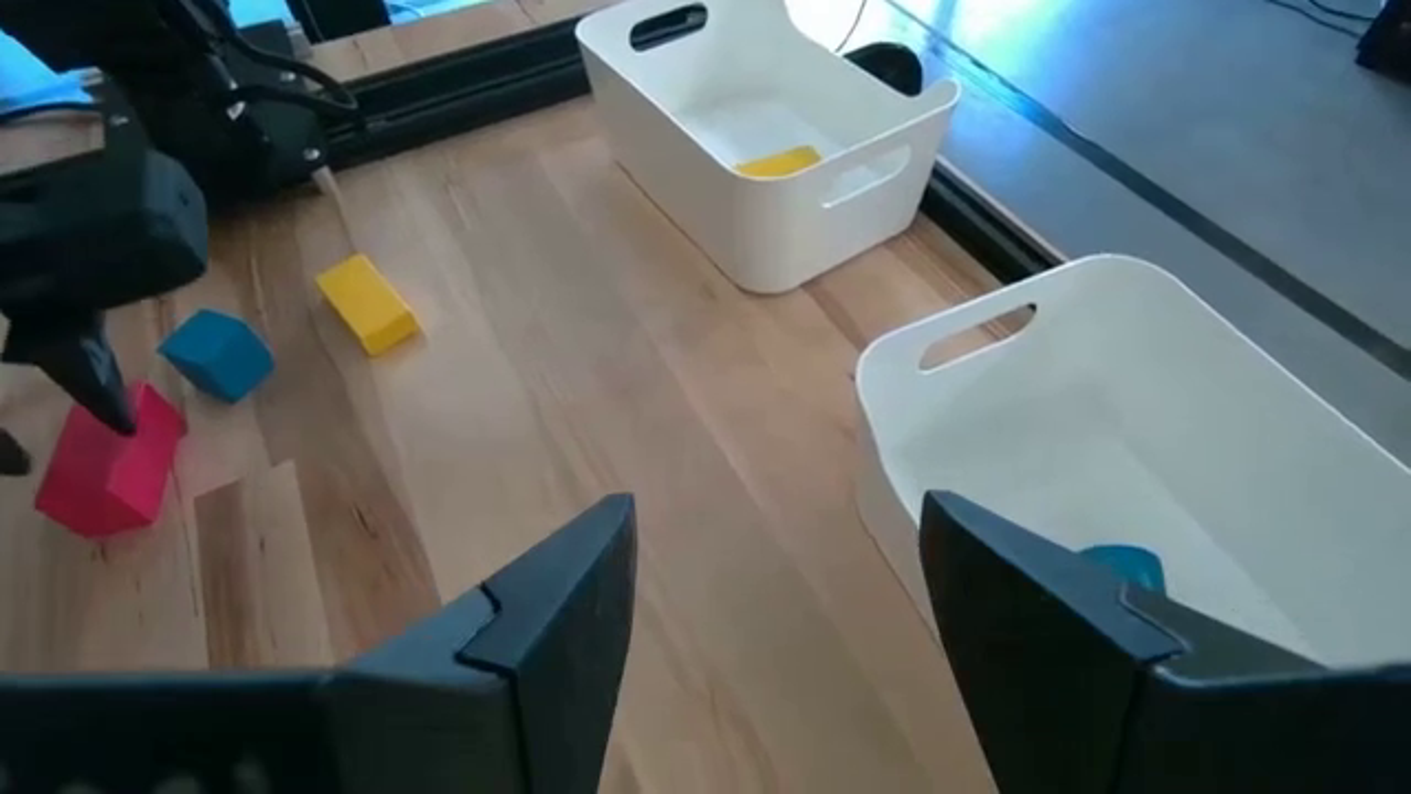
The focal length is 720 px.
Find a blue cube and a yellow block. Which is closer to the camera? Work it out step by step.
Blue cube: at (212, 349), depth ≈ 34.1 cm
Yellow block: at (360, 294), depth ≈ 38.2 cm
Compare the depths: 34.1 < 38.2
Closer: blue cube
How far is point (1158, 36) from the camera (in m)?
2.25
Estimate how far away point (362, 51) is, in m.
0.56
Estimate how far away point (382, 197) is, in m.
0.46
